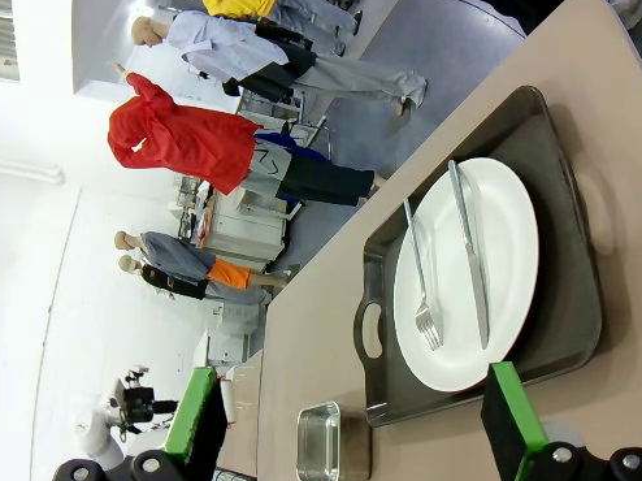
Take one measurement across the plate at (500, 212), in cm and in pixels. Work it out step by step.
Real size ≈ 25.4 cm
Opposite edges: (440, 390), (491, 159)
Size in the image = √((491 − 440)² + (390 − 159)²) = 237 px
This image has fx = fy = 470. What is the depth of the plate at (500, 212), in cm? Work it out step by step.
Depth = focal length × real size / size in the image = 470 × 25.4 / 237 = 50.4 cm
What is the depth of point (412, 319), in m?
0.578
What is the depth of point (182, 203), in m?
5.178
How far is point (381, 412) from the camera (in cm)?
61.9
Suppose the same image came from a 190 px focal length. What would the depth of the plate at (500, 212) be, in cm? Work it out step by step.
Depth = focal length × real size / size in the image = 190 × 25.4 / 237 = 20.4 cm
